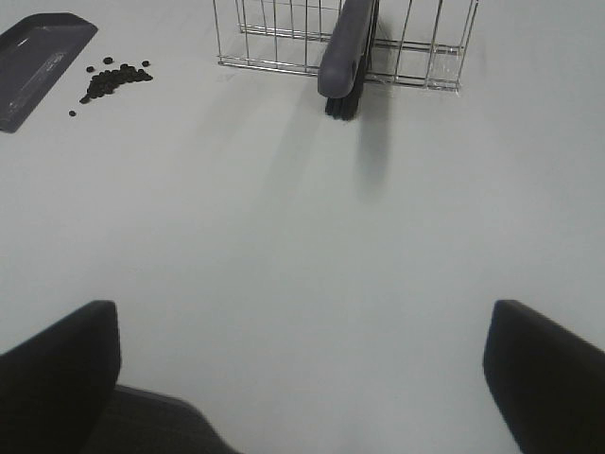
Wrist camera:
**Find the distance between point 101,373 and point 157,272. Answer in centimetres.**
That's roughly 30.8cm.

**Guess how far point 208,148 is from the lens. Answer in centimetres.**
It's 50.3cm away.

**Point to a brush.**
345,52

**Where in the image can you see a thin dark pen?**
The camera can't see the thin dark pen from here.

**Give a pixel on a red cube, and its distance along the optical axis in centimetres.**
This image doesn't seem to have a red cube in it.

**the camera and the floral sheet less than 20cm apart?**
I can't tell, because I don't see any floral sheet.

